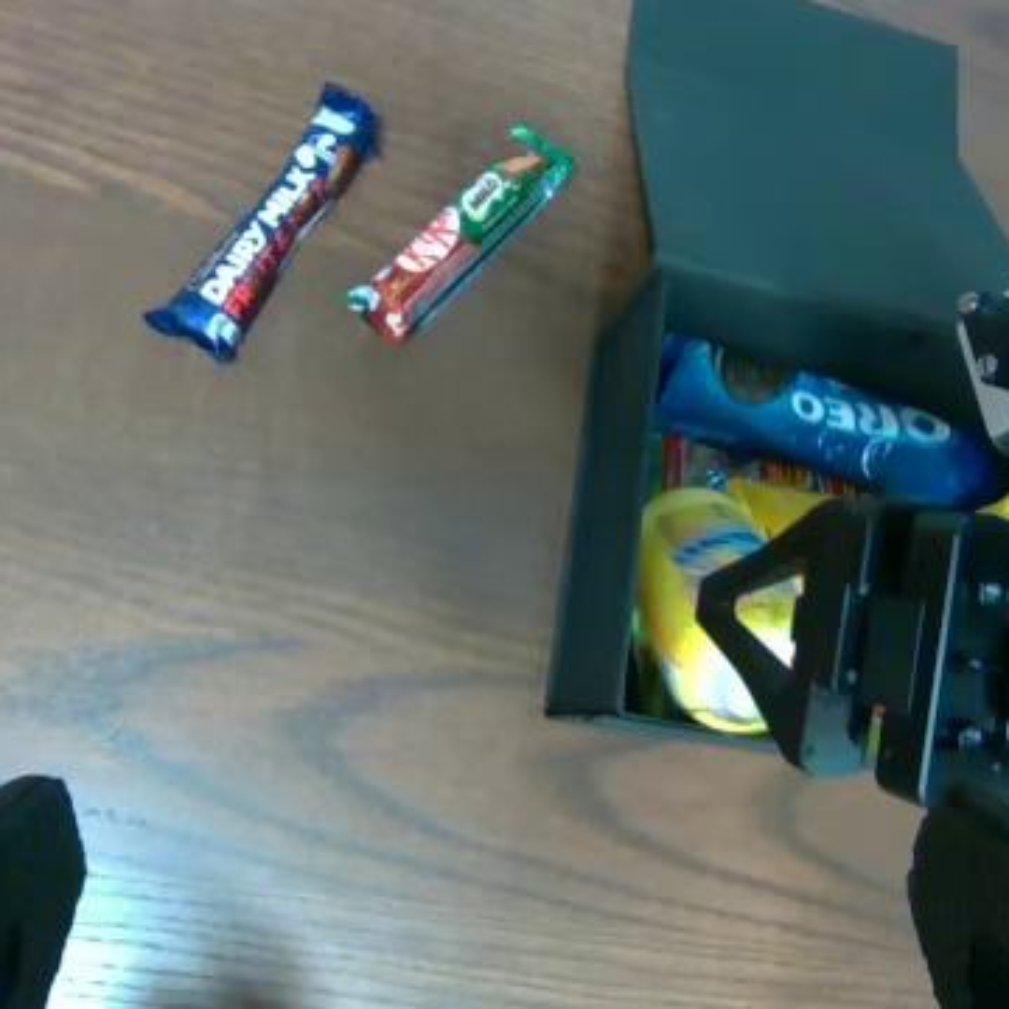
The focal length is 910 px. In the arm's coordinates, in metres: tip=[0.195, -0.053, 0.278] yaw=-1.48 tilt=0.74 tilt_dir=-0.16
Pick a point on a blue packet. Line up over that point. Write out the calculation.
Blue packet: pixel (783, 416)
Where the gripper would land: (325, 761)
Gap right in the image ≈ 0.186 m
Gap up in the image ≈ 0.148 m
Image right, in the arm's axes = (cos(yaw), sin(yaw)) = (cos(-1.48), sin(-1.48)) = (0.091, -0.996)
Image up, in the arm's axes = (-sin(yaw), cos(yaw)) = (0.996, 0.091)
Move = gap right × image right + gap up × image up = 0.186 × (0.091, -0.996) + 0.148 × (0.996, 0.091) = (0.164, -0.172) m
Goal = tip + move = (0.195, -0.053) + (0.164, -0.172) = (0.359, -0.225) m
Length of the move = √(0.164² + (-0.172)²) = 0.238 m
Lined up already (within 0.02 m)? 0.238 ≥ 0.02, so no
